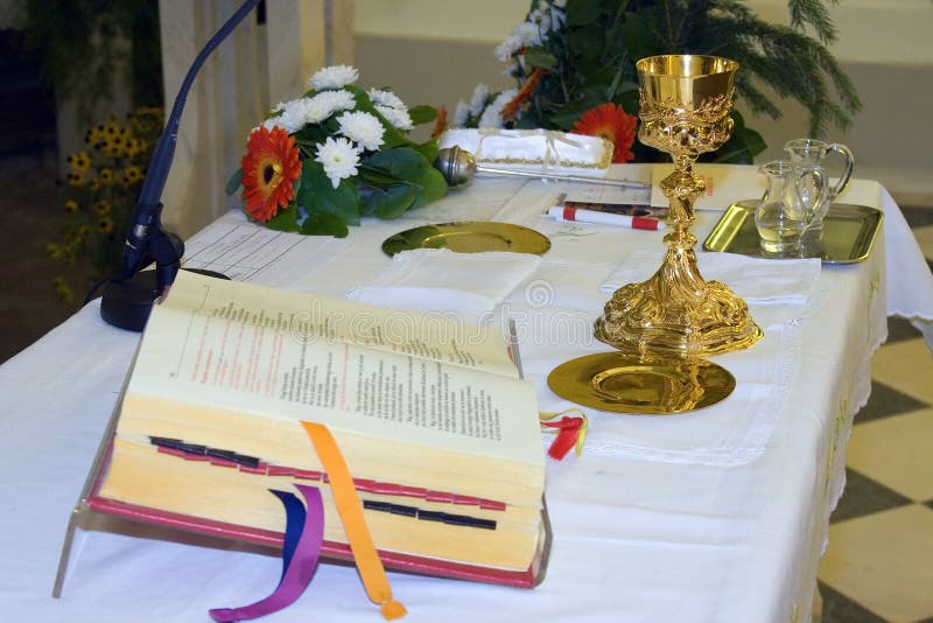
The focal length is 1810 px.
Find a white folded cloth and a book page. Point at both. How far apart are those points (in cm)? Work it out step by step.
White folded cloth: at (732, 275), depth ≈ 168.1 cm
Book page: at (328, 372), depth ≈ 120.0 cm
Gap in the image plane ≈ 34.6 cm
Depth gap = 168.1 − 120.0 = 48.1 cm
Total distance = √(gap in the image plane² + depth gap²) = √(34.6² + 48.1²) = 59.3 cm
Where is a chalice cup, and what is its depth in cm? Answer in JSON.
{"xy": [678, 279], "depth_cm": 154.8}
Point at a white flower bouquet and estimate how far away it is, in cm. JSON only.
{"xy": [337, 159], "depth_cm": 183.1}
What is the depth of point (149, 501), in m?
1.15
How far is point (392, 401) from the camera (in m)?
1.18
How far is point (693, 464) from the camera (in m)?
1.32
